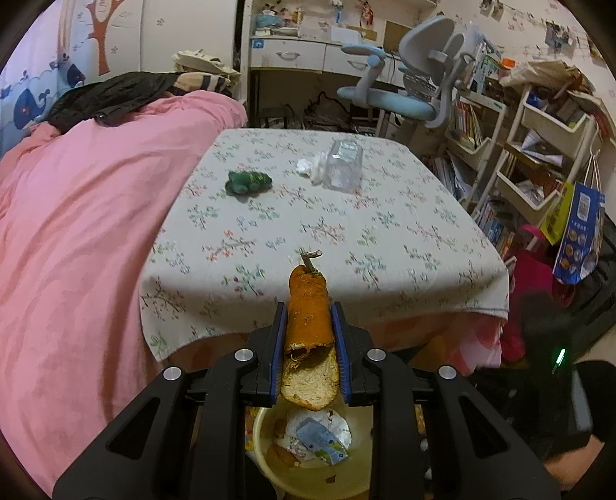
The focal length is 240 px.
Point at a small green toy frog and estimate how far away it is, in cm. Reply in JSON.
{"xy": [242, 183], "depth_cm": 31.2}
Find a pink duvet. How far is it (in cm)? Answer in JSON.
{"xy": [139, 164], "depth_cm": 28.8}
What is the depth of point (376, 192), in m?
0.380
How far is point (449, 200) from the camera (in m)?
0.392
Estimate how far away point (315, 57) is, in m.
1.003
